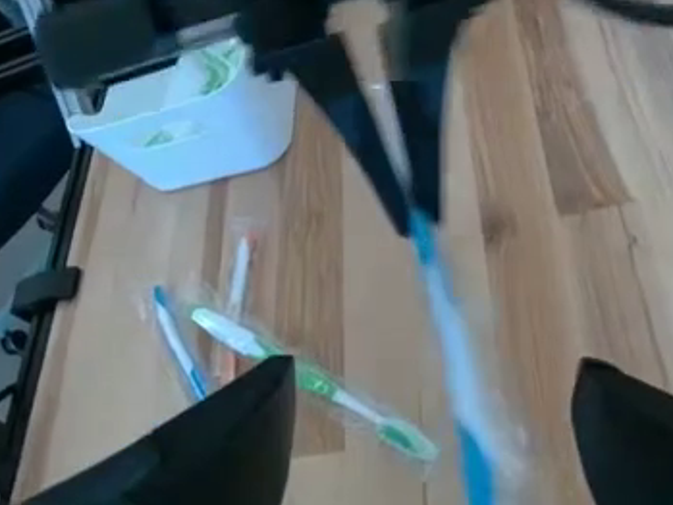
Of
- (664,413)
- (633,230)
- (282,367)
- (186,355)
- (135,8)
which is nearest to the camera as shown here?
(664,413)

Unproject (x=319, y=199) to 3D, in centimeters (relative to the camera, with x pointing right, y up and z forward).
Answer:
(-1.1, 3.5, 42.4)

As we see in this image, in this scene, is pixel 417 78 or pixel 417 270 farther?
pixel 417 270

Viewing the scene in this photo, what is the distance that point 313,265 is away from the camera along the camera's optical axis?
39.9 cm

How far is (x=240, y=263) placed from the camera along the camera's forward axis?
1.371ft

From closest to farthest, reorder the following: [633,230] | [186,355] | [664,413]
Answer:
[664,413]
[633,230]
[186,355]

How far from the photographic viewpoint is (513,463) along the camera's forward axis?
11.47 inches

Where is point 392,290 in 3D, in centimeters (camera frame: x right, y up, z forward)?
(3.3, -2.2, 36.7)

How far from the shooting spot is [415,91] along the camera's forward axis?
0.195m

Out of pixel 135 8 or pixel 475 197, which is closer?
pixel 135 8

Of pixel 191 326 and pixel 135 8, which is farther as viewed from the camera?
pixel 191 326

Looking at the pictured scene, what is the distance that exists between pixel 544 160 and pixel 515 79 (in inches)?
2.76

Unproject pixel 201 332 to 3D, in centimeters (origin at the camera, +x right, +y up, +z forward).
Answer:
(-8.6, -5.2, 40.7)

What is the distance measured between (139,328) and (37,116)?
3.038 feet

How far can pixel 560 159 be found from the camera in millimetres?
364

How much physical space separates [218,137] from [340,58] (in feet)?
0.844

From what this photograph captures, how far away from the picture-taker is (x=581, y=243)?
333mm

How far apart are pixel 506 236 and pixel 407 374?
0.097 m

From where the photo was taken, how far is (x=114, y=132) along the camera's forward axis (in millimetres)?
427

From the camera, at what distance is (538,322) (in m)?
0.320

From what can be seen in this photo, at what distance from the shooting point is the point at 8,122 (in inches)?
48.39

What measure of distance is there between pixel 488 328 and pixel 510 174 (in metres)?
0.100

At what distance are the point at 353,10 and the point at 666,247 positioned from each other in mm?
305
